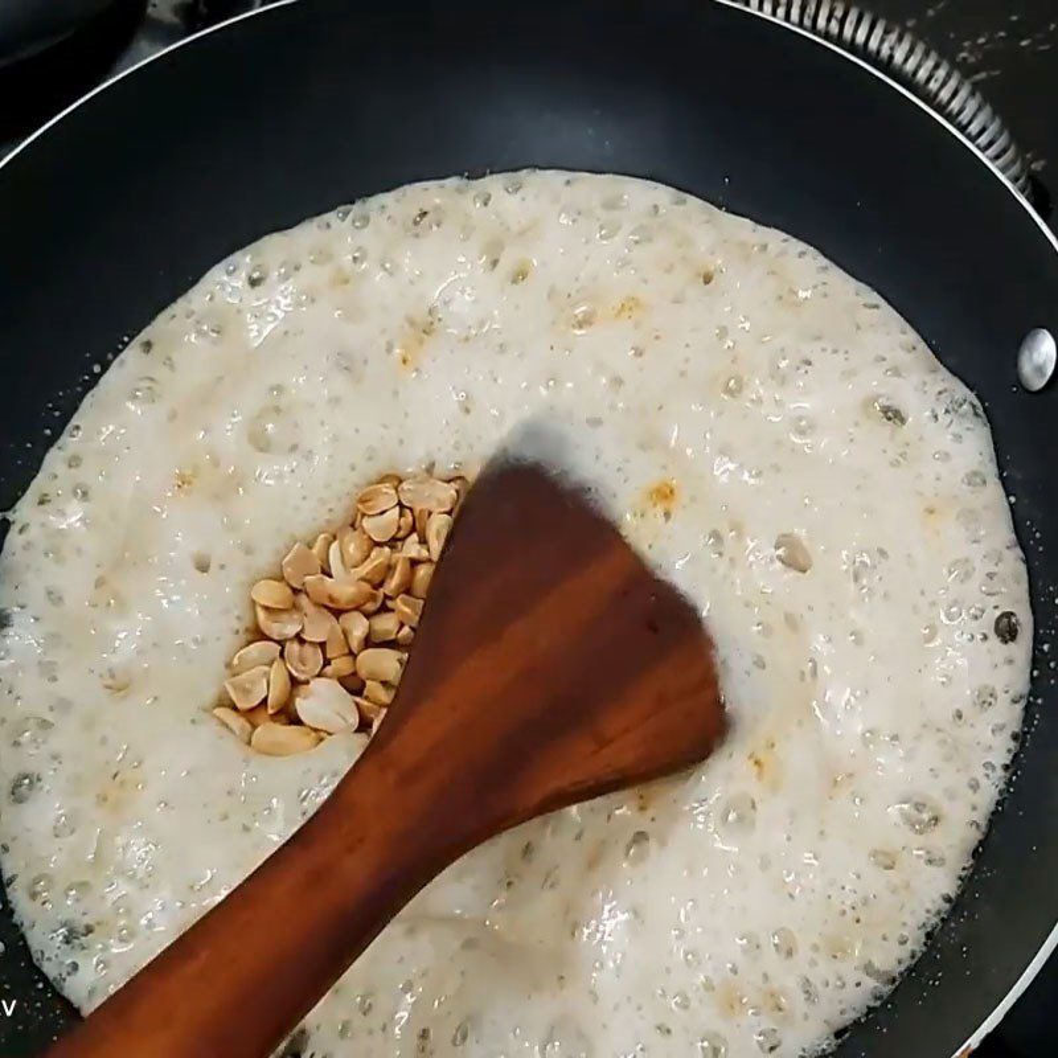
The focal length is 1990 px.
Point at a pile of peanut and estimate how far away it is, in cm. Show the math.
Location: (340, 620)
Edges: (253, 747), (438, 478)
Apparent size = √((438 - 253)² + (747 - 478)²) = 326 px
Actual size ≈ 7.3 cm
Distance from the camera = focal length · actual size / apparent size = 1990 · 7.3 / 326 = 44.6 cm
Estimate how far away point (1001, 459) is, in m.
0.428
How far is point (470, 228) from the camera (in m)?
0.455
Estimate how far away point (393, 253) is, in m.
0.454
